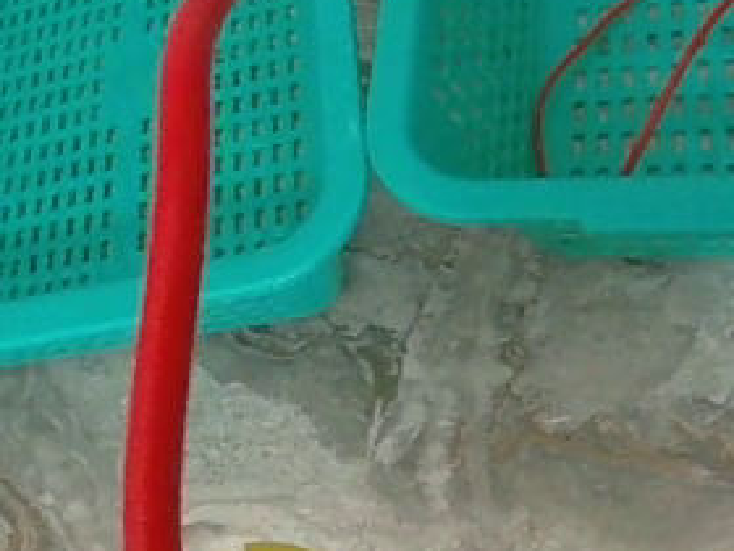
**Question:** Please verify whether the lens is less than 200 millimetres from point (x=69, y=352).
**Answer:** No.

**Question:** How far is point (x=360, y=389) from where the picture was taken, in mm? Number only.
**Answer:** 387

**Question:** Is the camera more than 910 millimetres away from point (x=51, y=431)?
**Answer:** No.

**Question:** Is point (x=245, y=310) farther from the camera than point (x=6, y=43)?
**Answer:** No.

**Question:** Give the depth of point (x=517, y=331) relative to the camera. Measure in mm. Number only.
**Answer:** 381

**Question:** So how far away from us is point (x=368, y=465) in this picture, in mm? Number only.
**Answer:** 374

